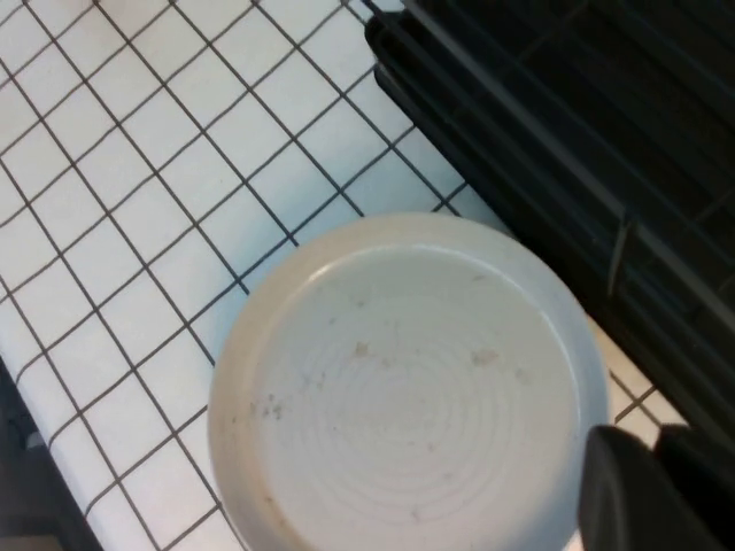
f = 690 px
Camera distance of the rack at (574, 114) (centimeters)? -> 39.0 centimeters or so.
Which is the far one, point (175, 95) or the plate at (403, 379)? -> Point (175, 95) is further away.
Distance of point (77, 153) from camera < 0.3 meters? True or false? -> False.
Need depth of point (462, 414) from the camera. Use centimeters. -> 35.1 centimeters, roughly.
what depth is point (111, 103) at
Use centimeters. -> Around 48.7 centimeters.
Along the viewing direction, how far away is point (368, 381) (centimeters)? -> Its depth is about 36.6 centimeters.
